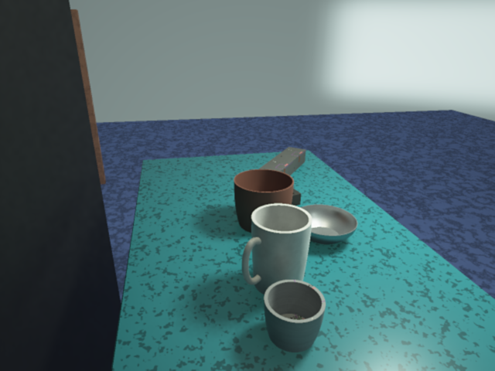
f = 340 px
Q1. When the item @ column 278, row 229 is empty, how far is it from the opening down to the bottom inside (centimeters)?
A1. 11.7

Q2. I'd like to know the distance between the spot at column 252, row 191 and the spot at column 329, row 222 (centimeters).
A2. 19.0

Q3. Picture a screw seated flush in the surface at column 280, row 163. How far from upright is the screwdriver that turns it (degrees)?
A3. 0

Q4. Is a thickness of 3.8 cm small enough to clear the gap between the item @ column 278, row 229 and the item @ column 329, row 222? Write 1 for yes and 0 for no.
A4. 1

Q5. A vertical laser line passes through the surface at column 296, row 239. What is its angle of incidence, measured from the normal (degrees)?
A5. 89

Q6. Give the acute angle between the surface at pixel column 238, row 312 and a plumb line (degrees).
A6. 90

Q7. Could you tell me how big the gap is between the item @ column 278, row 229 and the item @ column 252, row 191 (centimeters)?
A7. 8.9

